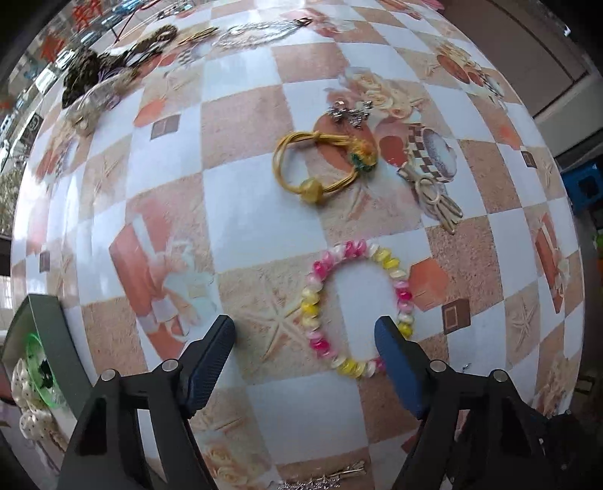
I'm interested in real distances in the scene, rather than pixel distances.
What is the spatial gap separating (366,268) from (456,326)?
0.247 feet

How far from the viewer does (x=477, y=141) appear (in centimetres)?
14.2

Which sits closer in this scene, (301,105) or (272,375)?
(272,375)

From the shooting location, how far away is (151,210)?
125 mm

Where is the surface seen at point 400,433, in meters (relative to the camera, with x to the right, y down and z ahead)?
(0.065, 0.118, 0.113)

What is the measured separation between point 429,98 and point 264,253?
190 millimetres

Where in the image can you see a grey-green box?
(49, 336)

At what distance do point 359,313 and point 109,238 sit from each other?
0.570 feet

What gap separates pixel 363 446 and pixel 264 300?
11.8 cm

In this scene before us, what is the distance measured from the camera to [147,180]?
128mm

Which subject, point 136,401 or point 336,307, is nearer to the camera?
point 136,401

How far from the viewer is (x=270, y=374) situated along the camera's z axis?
0.383ft

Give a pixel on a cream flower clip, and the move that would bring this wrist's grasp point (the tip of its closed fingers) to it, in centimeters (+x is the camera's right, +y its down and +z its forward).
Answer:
[437,200], offset (8.8, -7.2, 0.1)

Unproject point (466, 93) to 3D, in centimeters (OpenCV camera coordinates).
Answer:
(16.8, -17.0, 15.0)

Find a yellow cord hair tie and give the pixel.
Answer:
(320, 162)

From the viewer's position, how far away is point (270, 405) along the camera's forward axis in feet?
0.375

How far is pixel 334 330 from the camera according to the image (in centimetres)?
12.1

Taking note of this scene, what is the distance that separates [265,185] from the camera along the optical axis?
0.130 meters

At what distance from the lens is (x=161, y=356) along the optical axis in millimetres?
114

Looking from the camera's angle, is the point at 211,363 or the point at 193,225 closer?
the point at 211,363
